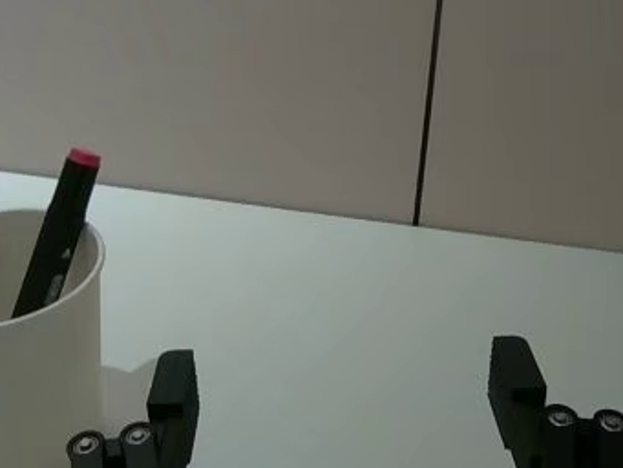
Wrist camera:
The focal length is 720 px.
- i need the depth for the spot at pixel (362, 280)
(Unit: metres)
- About 0.510 metres.
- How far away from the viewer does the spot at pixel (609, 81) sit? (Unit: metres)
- About 0.468 metres.
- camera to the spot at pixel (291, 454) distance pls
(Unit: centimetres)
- About 39.0 centimetres.
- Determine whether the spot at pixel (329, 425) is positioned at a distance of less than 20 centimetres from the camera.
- No.
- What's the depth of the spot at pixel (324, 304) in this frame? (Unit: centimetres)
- About 48.8 centimetres.
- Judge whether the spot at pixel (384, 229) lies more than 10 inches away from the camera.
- Yes.
